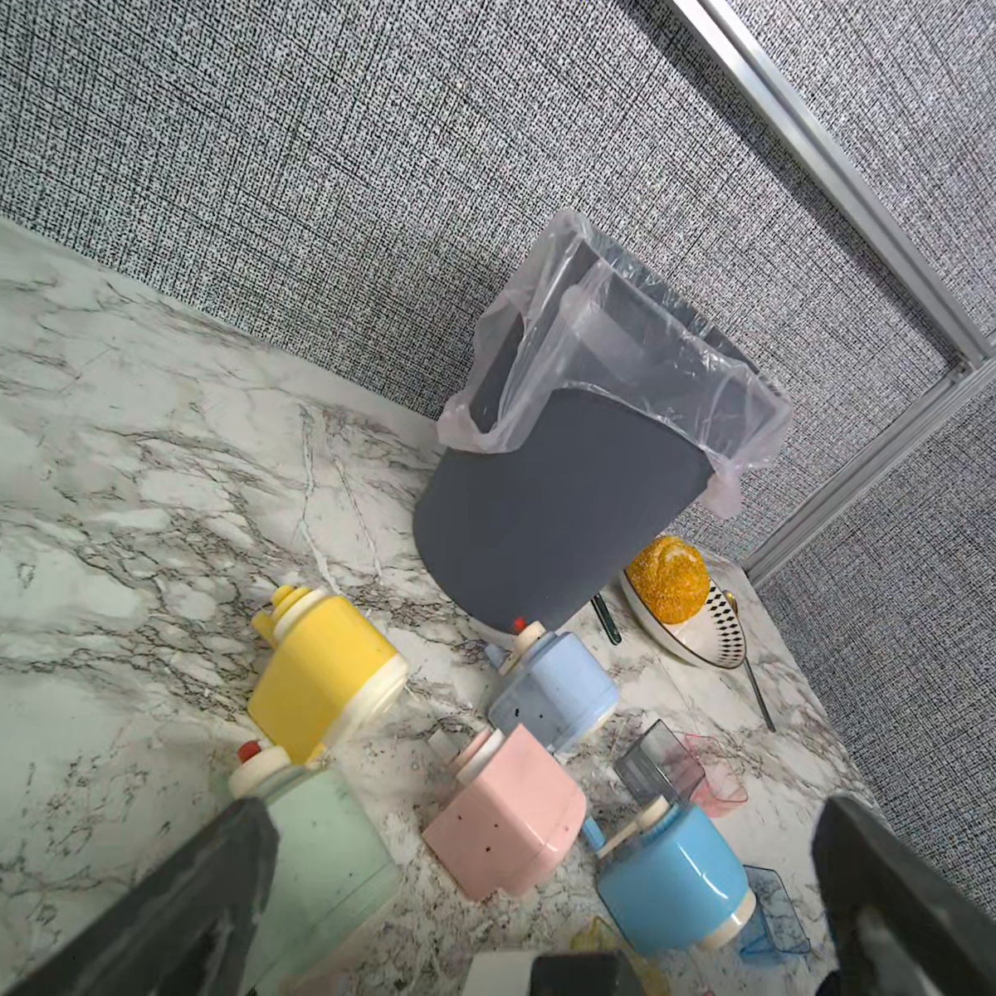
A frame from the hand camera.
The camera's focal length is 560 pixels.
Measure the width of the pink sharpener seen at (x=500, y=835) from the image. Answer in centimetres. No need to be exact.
8

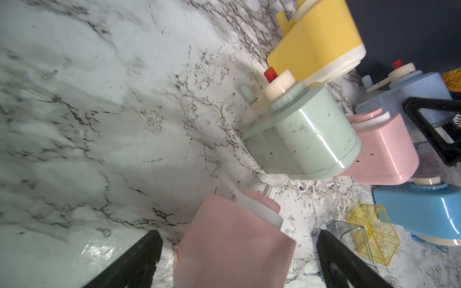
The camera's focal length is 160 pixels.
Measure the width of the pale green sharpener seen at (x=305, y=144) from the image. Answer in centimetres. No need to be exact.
8

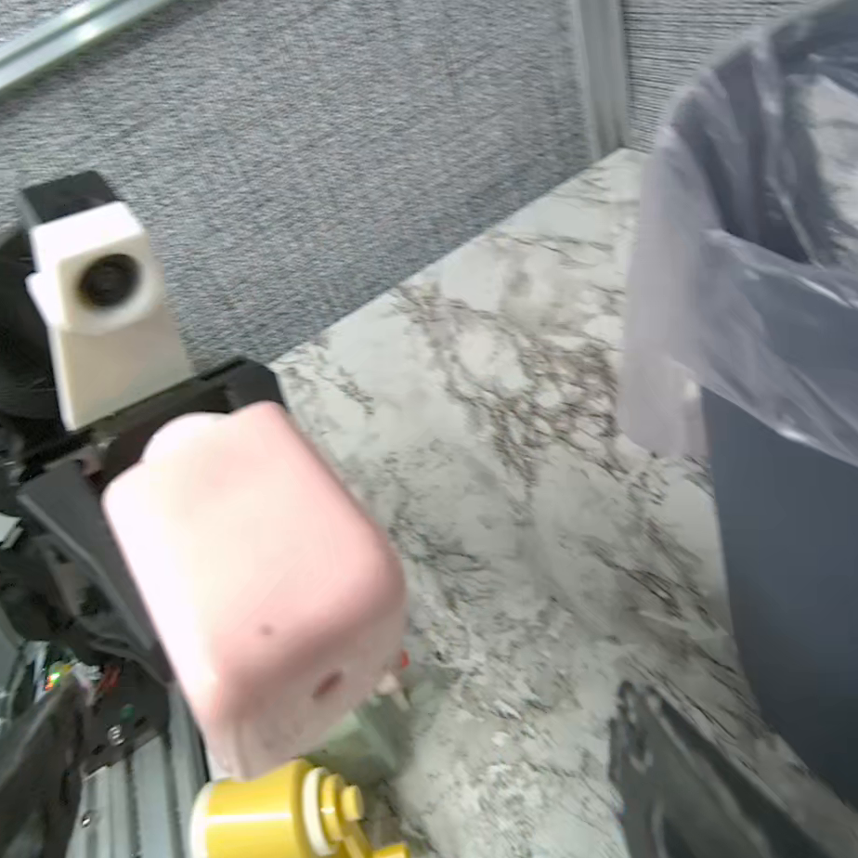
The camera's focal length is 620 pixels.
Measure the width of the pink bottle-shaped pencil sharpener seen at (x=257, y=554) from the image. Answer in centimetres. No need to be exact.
5

